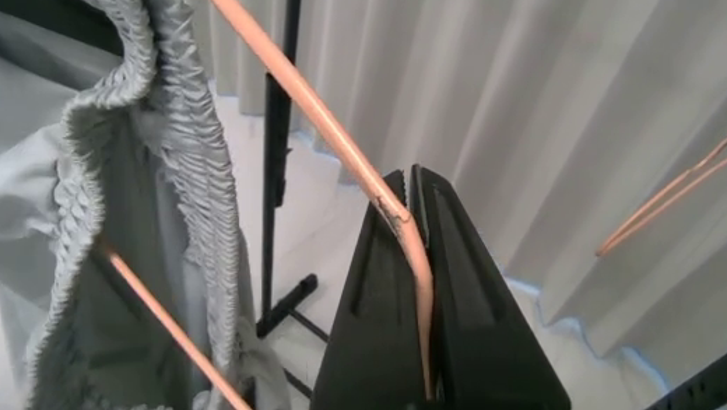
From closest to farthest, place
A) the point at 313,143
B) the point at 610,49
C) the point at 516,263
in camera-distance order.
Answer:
the point at 610,49
the point at 516,263
the point at 313,143

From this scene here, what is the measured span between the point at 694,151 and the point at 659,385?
734 millimetres

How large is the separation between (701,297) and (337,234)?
101.3 cm

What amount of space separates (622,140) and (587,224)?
0.876 ft

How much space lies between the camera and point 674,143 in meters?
0.986

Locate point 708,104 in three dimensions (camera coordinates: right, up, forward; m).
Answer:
(0.717, 0.209, 0.913)

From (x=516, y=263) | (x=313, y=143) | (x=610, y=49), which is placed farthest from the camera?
(x=313, y=143)

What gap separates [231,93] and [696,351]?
5.919 ft

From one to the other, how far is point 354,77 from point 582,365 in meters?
1.100

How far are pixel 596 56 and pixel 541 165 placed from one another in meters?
0.320

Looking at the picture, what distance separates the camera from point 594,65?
3.348 feet

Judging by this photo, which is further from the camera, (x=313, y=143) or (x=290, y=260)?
(x=313, y=143)

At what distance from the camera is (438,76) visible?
4.230ft

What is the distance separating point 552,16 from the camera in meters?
1.021

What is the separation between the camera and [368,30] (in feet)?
4.290

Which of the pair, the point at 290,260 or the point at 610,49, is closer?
the point at 610,49

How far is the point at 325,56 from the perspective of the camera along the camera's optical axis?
4.985 ft

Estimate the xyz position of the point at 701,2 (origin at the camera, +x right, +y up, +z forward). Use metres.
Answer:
(0.653, 0.392, 0.844)

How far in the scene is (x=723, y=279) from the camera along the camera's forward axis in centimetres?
105.7

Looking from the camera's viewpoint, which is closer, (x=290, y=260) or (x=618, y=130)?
(x=618, y=130)

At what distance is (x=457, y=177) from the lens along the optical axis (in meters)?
1.380

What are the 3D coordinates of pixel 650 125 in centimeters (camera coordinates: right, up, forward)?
(65.4, 18.2, 100.6)

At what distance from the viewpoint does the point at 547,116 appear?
1157 millimetres
